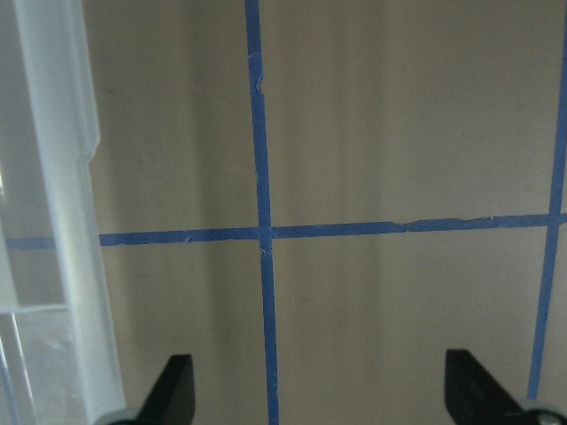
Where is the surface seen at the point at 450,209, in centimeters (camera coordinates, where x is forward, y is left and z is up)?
(33.5, -13.5, 0.2)

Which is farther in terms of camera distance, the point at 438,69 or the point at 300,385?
the point at 300,385

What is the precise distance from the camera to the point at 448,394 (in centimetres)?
14.2

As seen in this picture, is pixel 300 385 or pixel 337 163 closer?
pixel 337 163

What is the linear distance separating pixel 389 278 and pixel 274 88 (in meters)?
0.180

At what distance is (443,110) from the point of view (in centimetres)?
31.6

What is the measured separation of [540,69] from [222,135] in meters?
0.246

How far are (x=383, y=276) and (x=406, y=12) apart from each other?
20.5 centimetres

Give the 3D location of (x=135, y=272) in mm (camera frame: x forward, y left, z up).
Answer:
(339, 121, -49)

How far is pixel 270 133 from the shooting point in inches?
12.43

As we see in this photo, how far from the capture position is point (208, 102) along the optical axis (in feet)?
1.013

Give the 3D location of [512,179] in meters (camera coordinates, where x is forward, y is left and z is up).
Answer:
(0.331, -0.183, 0.026)

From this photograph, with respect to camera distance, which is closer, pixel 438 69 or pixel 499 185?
pixel 438 69

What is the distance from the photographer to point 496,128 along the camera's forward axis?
320mm

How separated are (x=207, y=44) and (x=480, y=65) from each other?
0.203 metres

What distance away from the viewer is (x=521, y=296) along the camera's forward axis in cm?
35.6

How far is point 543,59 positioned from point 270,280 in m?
0.271

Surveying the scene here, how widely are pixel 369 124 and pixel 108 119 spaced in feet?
0.644

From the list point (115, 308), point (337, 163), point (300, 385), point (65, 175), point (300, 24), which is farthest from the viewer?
point (300, 385)

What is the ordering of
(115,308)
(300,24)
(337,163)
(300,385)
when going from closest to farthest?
(300,24) < (337,163) < (115,308) < (300,385)

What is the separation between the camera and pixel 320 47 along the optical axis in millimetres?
302

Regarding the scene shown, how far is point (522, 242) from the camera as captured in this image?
1.128 ft

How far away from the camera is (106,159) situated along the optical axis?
1.038 ft
